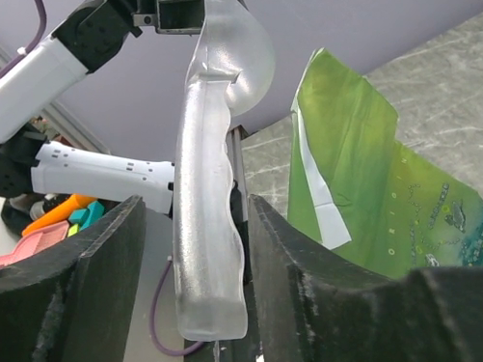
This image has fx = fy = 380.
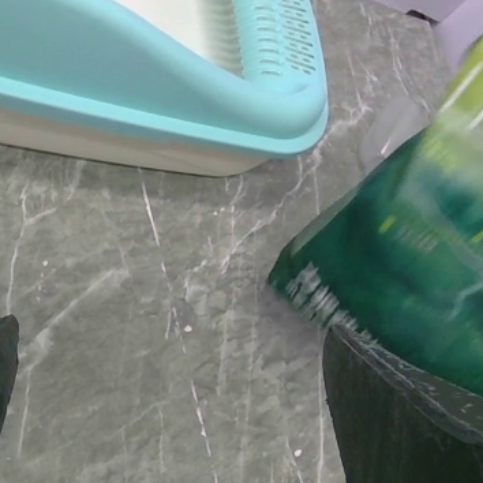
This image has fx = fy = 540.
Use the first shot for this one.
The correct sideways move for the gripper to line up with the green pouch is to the right.
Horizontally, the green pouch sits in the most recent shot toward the right.
